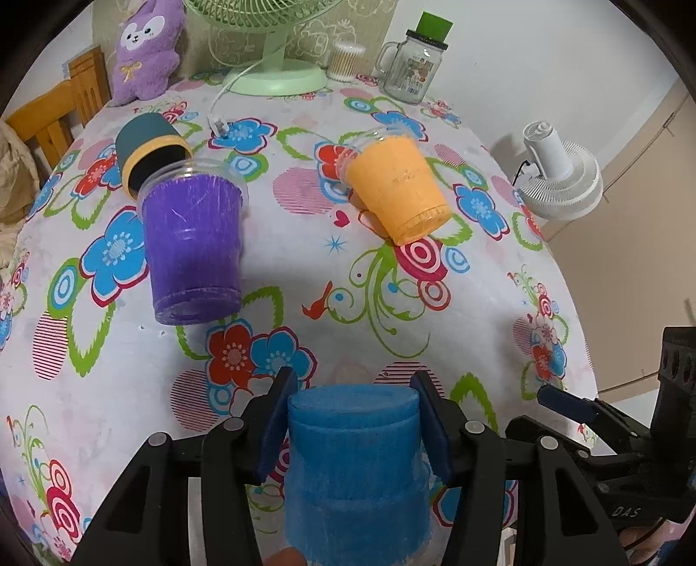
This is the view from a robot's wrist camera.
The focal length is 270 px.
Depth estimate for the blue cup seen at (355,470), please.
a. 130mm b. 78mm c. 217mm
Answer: b
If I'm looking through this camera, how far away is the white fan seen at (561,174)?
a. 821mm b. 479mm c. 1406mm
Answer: b
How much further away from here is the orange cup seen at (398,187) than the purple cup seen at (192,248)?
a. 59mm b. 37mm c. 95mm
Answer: a
